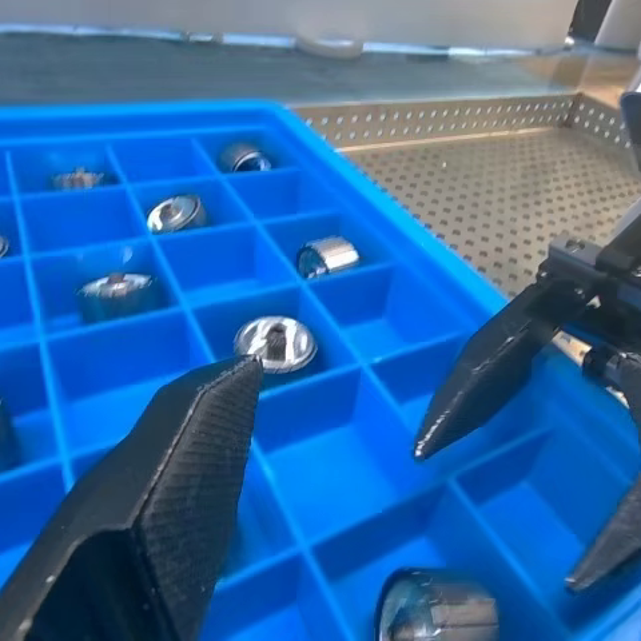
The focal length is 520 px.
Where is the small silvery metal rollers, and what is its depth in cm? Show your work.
Position in the image: (275, 343)
Endpoints: (246, 324), (308, 362)
Size in pixels = sqrt((308 - 246)^2 + (362 - 324)^2) = 73 px
True size: about 3.1 cm
Distance from the camera = focal length * true size / size in pixels = 520 * 3.1 / 73 = 22.1 cm
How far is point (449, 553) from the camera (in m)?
0.169
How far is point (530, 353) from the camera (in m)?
0.165
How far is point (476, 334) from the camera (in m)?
0.165
